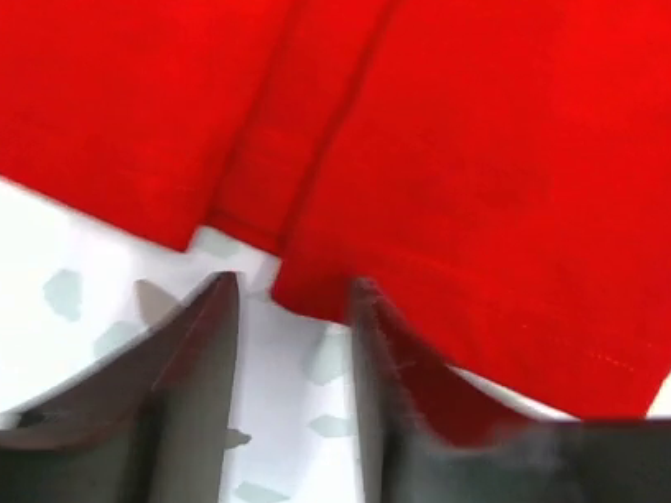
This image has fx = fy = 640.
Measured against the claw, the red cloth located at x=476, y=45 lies right.
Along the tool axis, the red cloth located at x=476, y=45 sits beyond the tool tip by 4.6 cm.
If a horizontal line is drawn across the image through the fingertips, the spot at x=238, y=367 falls below it.
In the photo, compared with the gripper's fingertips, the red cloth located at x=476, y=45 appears higher.
